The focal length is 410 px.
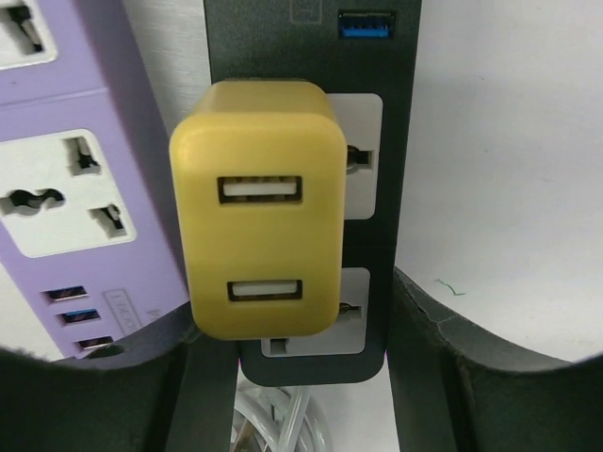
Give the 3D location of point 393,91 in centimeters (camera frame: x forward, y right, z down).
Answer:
(9.7, 2.2, -3.2)

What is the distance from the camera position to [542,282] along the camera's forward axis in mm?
178

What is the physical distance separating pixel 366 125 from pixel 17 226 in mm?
99

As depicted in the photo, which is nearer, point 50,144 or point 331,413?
point 50,144

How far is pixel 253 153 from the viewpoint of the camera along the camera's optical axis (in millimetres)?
73

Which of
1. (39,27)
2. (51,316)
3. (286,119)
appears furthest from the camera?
(51,316)

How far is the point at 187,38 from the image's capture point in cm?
12.2

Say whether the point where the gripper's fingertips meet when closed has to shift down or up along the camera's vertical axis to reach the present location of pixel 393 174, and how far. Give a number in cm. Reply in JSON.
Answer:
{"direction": "up", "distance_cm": 3.1}

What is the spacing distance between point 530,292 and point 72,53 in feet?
0.629

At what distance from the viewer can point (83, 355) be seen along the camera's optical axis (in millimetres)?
142

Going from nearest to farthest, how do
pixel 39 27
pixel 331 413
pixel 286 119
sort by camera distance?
pixel 286 119, pixel 39 27, pixel 331 413

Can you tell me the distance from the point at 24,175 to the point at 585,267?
21.2 cm

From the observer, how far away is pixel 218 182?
7.4 centimetres

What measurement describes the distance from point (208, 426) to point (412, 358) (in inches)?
1.35

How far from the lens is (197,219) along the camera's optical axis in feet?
0.253

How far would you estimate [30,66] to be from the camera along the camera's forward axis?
0.313 feet

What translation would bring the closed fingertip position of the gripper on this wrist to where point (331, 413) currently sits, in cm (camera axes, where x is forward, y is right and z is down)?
(6.4, 1.1, 8.2)

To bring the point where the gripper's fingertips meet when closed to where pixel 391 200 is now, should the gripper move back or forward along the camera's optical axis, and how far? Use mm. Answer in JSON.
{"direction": "back", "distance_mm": 40}

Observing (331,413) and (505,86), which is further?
(331,413)

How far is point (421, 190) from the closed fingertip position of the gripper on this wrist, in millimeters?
51

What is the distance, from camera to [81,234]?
118mm

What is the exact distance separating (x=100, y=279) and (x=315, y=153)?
87mm

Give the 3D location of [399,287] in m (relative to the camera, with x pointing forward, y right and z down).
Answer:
(0.116, 0.028, 0.018)

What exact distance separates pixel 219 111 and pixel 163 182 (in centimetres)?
5.9

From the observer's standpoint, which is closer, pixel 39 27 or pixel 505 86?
pixel 39 27

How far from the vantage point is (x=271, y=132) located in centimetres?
7.1

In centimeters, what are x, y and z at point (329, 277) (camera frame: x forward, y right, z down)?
(8.5, 0.6, 1.1)
